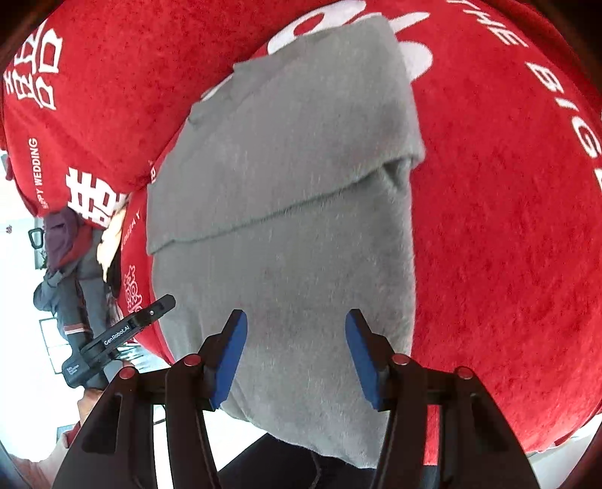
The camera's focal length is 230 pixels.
So how far away from us is the surface at [401, 316] in this picture in cm? Format: JSON -> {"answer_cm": 12.3}
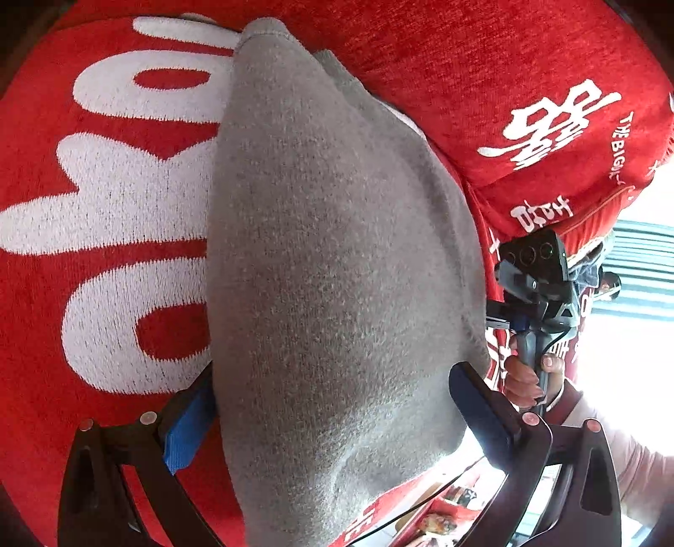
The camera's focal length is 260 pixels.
So how far away from us is the surface at [131, 226] in this picture in cm? Format: JSON -> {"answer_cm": 7.9}
